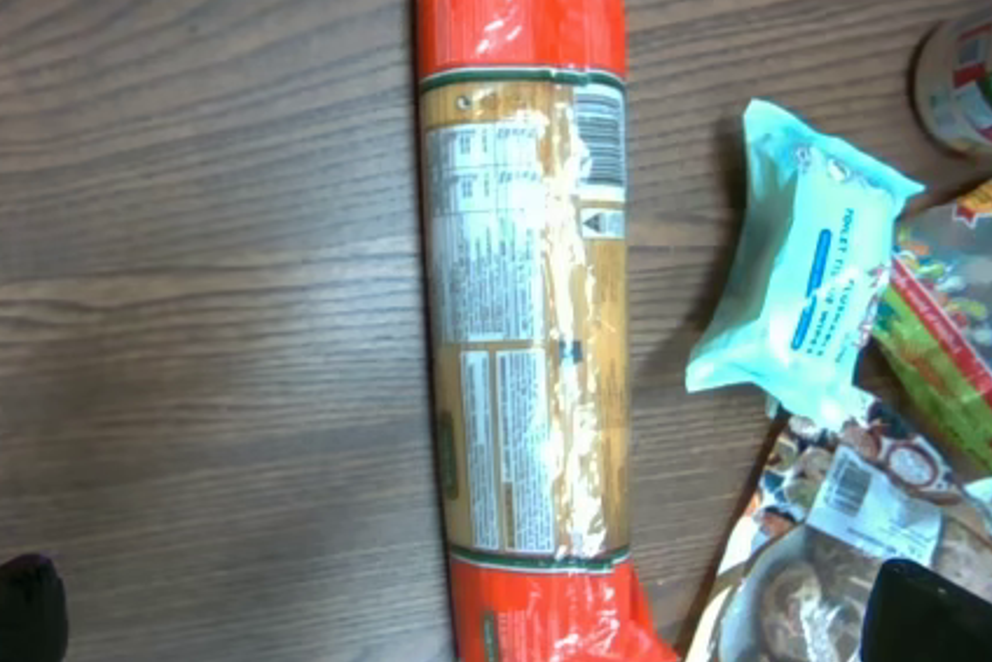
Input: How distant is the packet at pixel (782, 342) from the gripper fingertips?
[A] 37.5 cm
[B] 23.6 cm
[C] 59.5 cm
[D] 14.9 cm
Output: [B]
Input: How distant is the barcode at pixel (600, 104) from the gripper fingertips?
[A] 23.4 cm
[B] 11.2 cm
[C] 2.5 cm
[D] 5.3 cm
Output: [A]
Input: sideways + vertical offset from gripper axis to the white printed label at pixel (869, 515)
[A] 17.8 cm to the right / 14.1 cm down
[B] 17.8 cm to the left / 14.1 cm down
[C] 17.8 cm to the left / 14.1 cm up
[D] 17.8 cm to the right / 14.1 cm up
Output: [A]
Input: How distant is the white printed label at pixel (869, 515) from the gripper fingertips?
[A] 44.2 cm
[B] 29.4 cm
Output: [B]
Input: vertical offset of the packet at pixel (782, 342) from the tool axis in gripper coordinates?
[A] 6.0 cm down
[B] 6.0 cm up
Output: [A]
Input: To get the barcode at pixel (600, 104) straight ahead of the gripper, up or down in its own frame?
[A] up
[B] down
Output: [A]
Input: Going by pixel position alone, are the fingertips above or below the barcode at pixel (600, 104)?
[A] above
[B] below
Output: [B]
